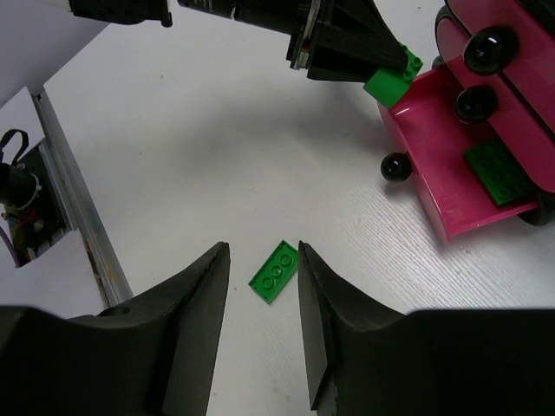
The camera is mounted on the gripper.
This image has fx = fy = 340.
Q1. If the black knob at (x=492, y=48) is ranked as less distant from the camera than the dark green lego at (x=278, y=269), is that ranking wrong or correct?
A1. Correct

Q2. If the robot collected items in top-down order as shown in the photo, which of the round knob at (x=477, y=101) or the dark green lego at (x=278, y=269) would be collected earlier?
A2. The round knob

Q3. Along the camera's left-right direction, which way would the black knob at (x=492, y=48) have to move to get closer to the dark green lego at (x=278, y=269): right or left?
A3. Left

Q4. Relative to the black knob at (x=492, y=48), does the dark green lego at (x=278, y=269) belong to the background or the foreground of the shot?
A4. The background

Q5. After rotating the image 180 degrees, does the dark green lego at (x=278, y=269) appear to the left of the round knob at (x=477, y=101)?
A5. No

